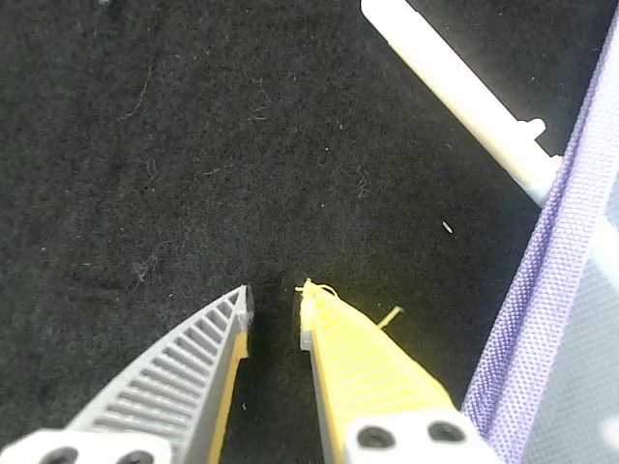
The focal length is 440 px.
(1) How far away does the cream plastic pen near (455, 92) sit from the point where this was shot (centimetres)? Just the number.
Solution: 13.7
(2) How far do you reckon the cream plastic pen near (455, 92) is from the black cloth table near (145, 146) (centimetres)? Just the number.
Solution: 9.6
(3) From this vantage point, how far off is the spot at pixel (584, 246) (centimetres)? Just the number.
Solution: 11.6
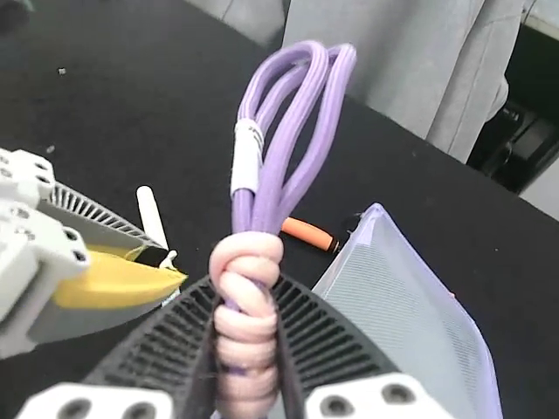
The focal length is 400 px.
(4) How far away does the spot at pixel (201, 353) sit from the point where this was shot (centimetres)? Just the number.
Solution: 9.0
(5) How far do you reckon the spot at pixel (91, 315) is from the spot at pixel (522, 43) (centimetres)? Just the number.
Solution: 158.5
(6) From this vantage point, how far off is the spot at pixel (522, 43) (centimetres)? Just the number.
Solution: 131.4
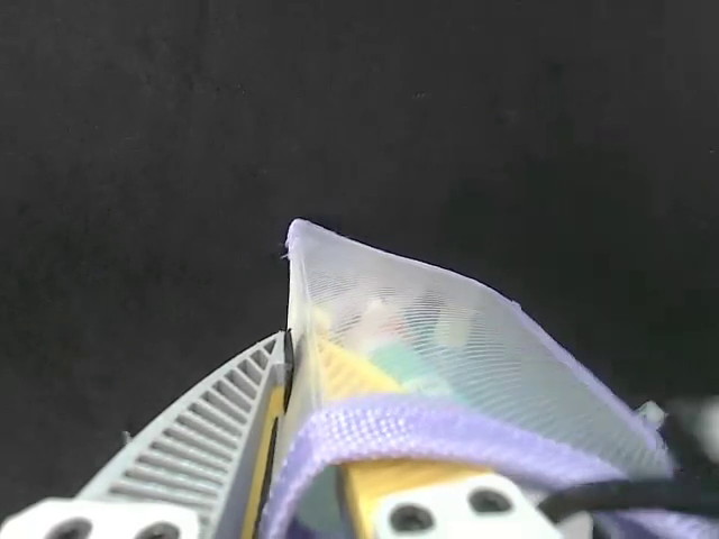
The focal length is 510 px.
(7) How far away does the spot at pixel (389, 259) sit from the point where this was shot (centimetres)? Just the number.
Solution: 27.8
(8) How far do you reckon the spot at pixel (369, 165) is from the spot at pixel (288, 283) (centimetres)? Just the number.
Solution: 8.1
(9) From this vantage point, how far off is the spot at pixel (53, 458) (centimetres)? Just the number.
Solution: 26.3
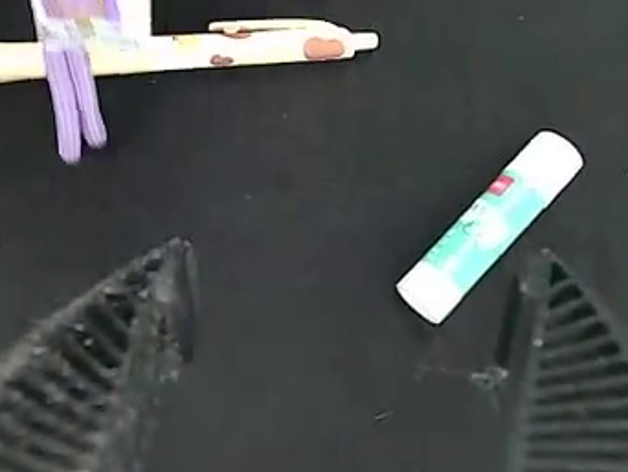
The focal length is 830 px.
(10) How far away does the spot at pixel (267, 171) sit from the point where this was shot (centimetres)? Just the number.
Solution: 29.0
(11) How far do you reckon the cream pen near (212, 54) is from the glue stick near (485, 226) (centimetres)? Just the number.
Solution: 12.0
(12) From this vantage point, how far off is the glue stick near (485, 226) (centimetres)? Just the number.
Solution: 31.5
